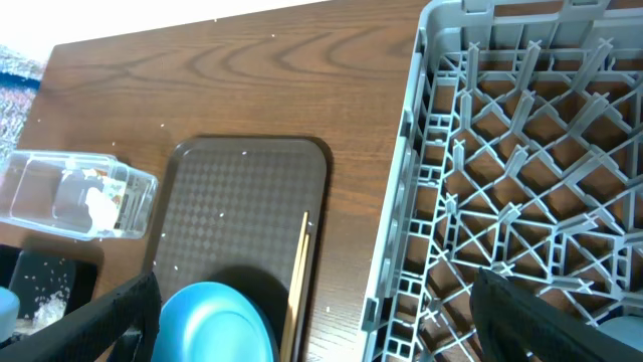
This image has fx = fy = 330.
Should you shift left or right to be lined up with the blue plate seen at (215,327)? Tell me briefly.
From what I can see, left.
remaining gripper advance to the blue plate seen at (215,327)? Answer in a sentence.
That'd be 257 millimeters.
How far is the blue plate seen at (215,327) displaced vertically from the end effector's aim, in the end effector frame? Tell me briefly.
309 millimeters down.
